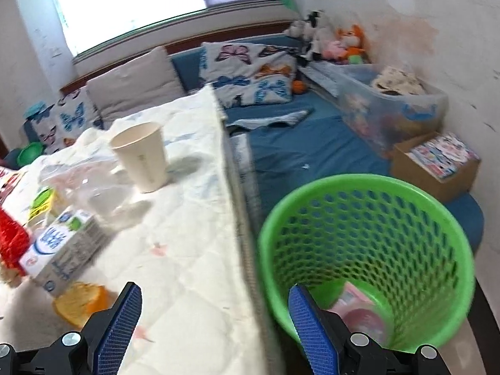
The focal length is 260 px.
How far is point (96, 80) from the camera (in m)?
1.440
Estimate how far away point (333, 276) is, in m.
0.454
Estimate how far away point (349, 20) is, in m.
0.948
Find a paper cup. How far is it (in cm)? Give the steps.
Position in the image: (140, 156)
Edges: (124, 169), (164, 145)
Apparent span = √((164 − 124)² + (169 − 145)²) = 47 px
Physical span ≈ 6.2 cm
Distance from the camera = focal length × physical span ÷ apparent span = 260 × 6.2 ÷ 47 = 34.3 cm
